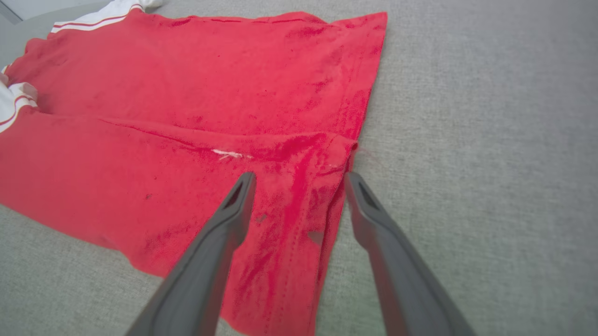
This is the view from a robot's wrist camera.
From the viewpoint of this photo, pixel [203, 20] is 0.241 m away.
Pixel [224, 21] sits 0.233 m from the camera.
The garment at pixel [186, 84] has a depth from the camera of 0.192 m.
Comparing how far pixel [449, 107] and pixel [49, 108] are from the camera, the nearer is pixel [449, 107].
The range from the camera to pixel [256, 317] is 0.109 m.
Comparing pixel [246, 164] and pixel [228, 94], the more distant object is pixel [228, 94].
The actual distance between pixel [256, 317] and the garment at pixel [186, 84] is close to 0.179 m.
